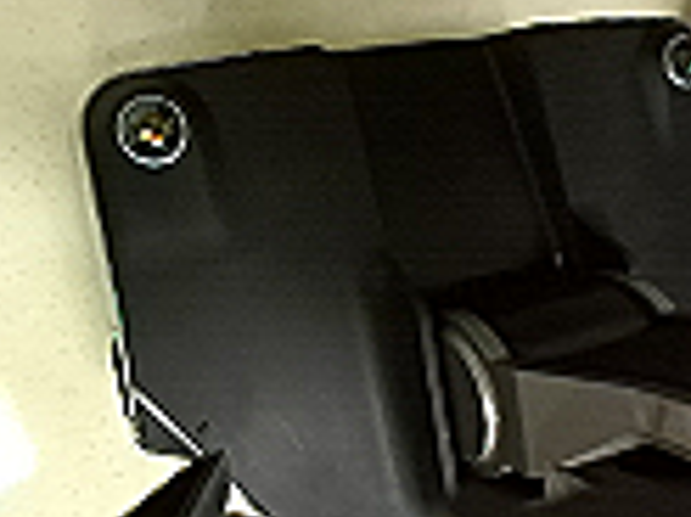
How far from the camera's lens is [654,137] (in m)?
0.558

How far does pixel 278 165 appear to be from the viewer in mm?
427

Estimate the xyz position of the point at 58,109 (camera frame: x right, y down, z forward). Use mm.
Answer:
(-372, -194, 634)

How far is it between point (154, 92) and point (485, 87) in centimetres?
33.9

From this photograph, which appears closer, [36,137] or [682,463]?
[682,463]

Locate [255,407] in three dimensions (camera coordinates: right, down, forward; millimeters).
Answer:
(-72, 119, 401)

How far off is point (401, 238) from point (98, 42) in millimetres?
490

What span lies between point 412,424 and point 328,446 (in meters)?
0.070

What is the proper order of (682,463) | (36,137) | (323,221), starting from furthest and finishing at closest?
(36,137) > (323,221) > (682,463)

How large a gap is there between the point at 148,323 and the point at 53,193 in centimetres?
35.6

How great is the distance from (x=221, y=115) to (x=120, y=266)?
14.8cm

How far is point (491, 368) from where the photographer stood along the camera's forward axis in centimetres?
36.3

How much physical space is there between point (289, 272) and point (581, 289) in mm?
238

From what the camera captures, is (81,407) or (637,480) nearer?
(637,480)

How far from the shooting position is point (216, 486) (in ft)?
0.383

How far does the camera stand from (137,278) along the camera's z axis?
390 mm

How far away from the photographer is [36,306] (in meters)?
0.628

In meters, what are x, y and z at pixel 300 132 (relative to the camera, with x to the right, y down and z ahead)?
(-0.039, -0.108, 0.435)

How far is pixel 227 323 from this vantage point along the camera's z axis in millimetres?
405

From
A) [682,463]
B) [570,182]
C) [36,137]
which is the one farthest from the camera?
[36,137]

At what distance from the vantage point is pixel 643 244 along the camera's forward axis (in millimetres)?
539

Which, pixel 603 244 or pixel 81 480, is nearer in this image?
pixel 603 244

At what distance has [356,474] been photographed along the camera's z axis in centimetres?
41.2
